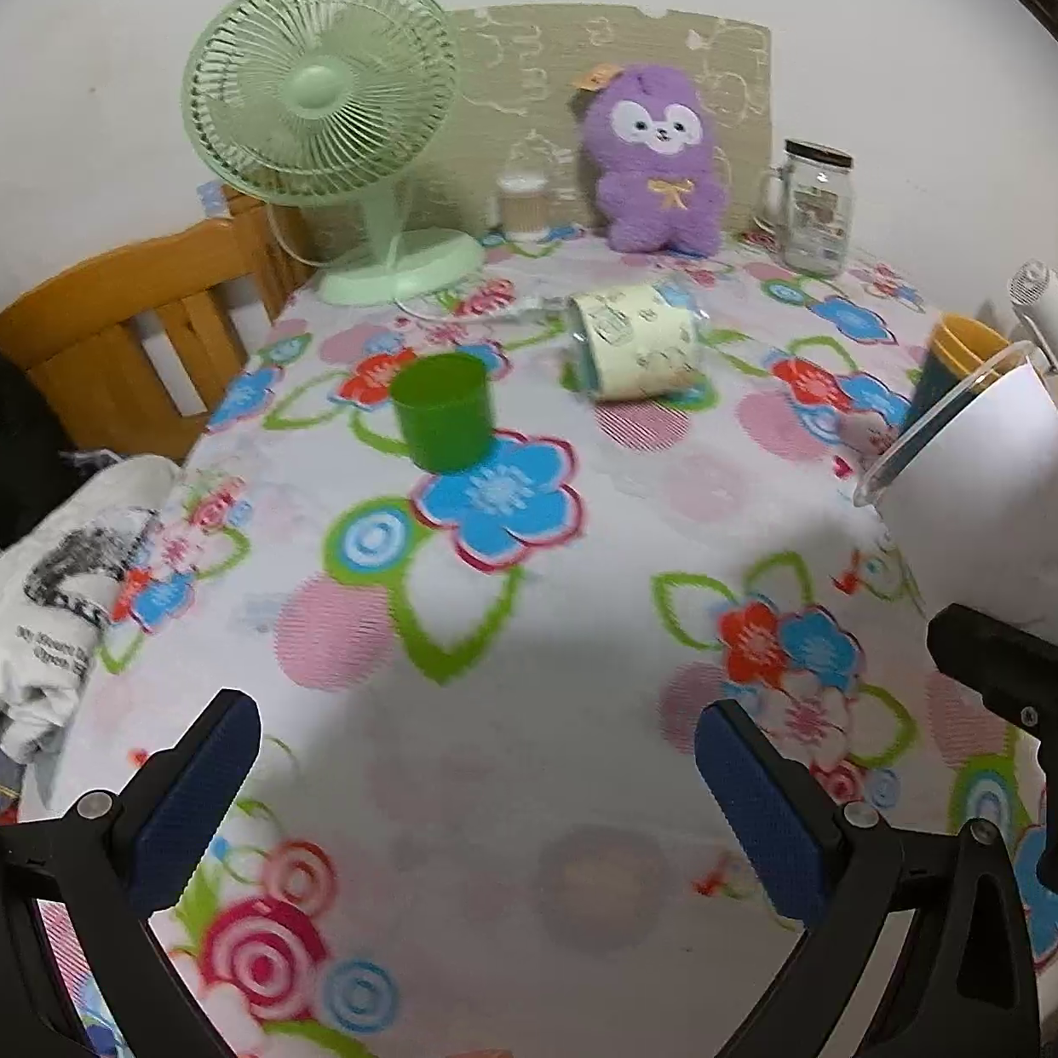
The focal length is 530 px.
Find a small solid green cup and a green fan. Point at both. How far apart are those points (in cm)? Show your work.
Small solid green cup: pixel (451, 379), depth ≈ 27.0 cm
Green fan: pixel (296, 113), depth ≈ 26.4 cm
Gap in the image plane ≈ 25.0 cm
Depth gap = 27.0 - 26.4 = 0.6 cm
Total distance = √(gap in the image plane² + depth gap²) = √(25.0² + 0.6²) = 25.0 cm
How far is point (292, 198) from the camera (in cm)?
34.0
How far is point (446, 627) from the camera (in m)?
0.216
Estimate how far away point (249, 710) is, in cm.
10.3
